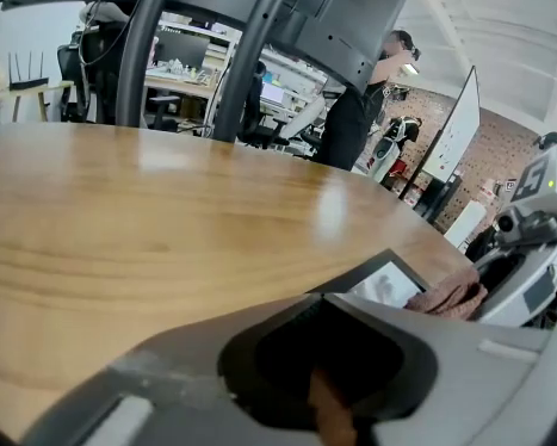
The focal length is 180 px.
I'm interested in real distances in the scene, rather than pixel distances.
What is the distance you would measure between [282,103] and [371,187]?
2404 millimetres

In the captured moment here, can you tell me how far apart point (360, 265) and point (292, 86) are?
372.2cm

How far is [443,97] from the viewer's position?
180.4 cm

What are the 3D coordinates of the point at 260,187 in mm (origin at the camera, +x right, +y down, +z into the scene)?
(-25, -48, 248)

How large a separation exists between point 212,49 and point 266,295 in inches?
136.35

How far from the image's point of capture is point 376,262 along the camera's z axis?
6.89 inches

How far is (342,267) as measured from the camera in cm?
16.8

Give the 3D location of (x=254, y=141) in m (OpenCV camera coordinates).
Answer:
(-0.284, -0.889, 1.878)

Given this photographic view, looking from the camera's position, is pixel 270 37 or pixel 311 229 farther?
pixel 270 37

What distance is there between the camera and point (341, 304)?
0.305ft

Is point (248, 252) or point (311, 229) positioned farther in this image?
point (311, 229)

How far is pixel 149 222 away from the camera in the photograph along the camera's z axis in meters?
0.143

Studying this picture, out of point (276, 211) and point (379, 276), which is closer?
point (379, 276)

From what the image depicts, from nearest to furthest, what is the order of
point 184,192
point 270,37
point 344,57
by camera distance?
point 184,192 < point 270,37 < point 344,57

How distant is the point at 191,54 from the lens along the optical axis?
1.522 m

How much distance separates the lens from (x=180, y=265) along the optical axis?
0.125m

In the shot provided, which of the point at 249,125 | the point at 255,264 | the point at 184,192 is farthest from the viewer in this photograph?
the point at 249,125

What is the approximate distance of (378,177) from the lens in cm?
259.0

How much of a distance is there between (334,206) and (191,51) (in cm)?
254.7

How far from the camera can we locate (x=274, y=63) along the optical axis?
8.330 feet

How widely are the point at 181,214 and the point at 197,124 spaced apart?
2278mm

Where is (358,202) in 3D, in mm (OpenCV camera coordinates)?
(151, -38, 318)

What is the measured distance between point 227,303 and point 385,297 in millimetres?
130
